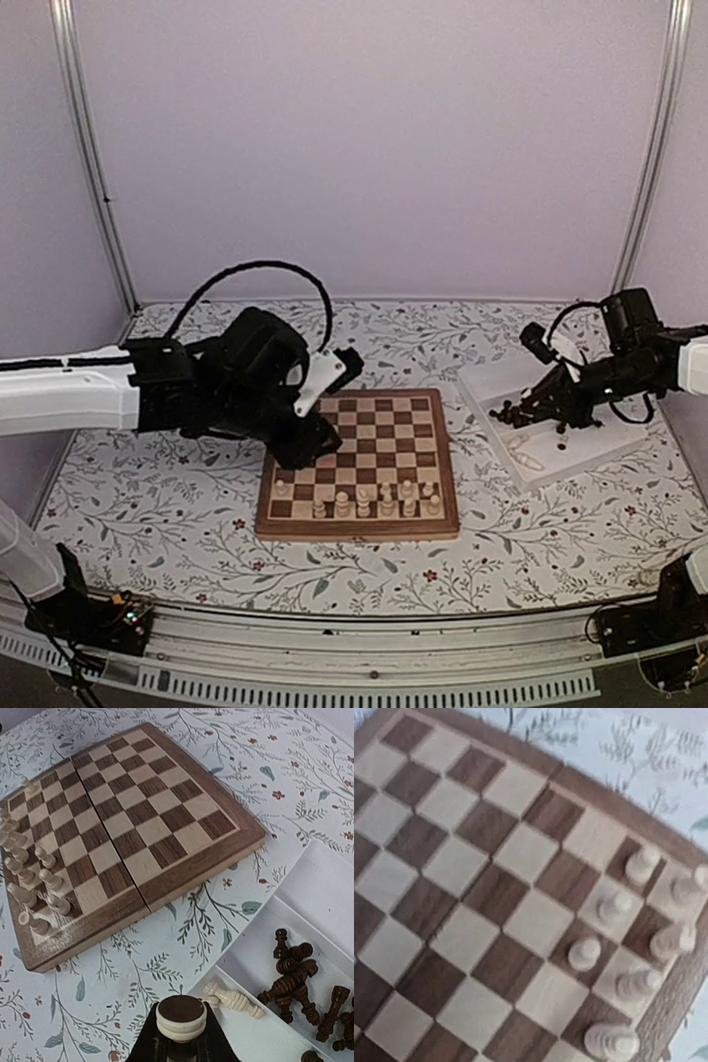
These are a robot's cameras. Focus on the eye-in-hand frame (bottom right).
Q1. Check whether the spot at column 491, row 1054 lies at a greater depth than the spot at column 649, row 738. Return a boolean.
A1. False

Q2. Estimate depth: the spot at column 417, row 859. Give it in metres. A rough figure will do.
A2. Somewhere near 0.24 m.

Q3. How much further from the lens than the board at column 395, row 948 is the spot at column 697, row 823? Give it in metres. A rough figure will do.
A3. Around 0.06 m, I think.

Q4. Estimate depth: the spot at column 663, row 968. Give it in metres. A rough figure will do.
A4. 0.23 m or so.

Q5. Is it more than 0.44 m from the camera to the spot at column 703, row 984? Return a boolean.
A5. False

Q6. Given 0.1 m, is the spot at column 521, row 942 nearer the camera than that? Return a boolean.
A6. False

